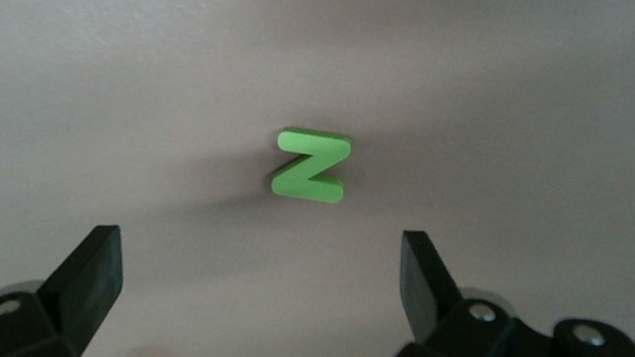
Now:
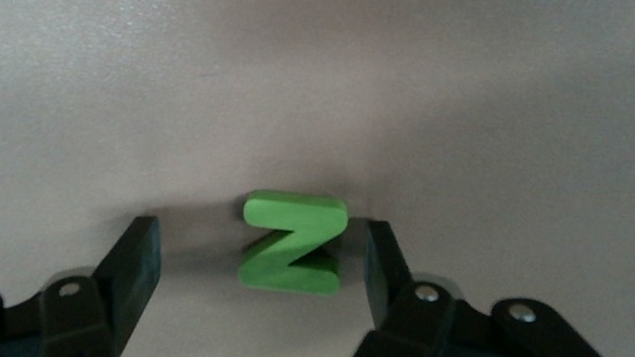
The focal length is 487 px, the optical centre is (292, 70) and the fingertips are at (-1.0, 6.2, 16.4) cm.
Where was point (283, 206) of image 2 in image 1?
[305, 137]
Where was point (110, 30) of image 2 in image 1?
[189, 9]
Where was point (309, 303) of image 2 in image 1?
[321, 207]
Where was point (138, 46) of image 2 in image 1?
[207, 21]
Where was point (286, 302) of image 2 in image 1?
[304, 208]
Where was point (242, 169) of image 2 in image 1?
[276, 111]
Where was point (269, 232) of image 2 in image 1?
[295, 156]
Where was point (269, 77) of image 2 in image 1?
[299, 46]
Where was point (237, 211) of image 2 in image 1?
[272, 138]
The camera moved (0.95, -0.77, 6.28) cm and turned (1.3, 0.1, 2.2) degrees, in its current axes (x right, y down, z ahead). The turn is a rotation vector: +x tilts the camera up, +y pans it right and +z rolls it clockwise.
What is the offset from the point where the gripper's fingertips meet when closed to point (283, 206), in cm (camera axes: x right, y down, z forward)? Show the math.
Same point in image 1: (305, 137)
Lens distortion: small
Without the rotation = (305, 137) rotated by (-1.3, -0.1, -2.2) degrees = (307, 148)
Disparity in y = 148 - 206 = -58 px
Pixels from centre = 148 - 70 = 78 px
Depth = (focal length * move down - pixels from centre * move ahead) / disparity = (487 * (-0.77) - 78 * 6.28) / (-58) = (-374.99 - 489.84) / (-58) = -864.83 / (-58) = 14.9 cm
Right of the camera = (x - centre x) * depth / focal length = (283 - 292) * 14.9 / 487 = -0.3 cm
Down from the camera = (y - centre y) * depth / focal length = (206 - 70) * 14.9 / 487 = 4.2 cm
Offset = (right, down, depth) - fingertips = (-0.3, 4.2, 14.9) - (-1.0, 6.2, 16.4) = (0.7, -2.0, -1.5) cm
Would the fingertips close on that exact spot? no
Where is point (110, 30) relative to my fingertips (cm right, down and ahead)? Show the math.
Same point in image 1: (189, 9)
Lens distortion: small
Without the rotation = (189, 9) rotated by (-1.3, -0.1, -2.2) degrees = (186, 24)
Disparity in x = 186 - 110 = 76 px
Pixels from centre = 186 - 292 = -106 px
Depth = (focal length * move right - pixels from centre * move ahead) / disparity = (487 * 0.95 - (-106) * 6.28) / 76 = (462.65 - (-665.68)) / 76 = 1128.33 / 76 = 14.8 cm
Right of the camera = (x - centre x) * depth / focal length = (110 - 292) * 14.8 / 487 = -5.5 cm
Down from the camera = (y - centre y) * depth / focal length = (30 - 70) * 14.8 / 487 = -1.2 cm
Offset = (right, down, depth) - fingertips = (-5.5, -1.2, 14.8) - (-1.0, 6.2, 16.4) = (-4.5, -7.4, -1.6) cm
Would the fingertips close on that exact spot? no
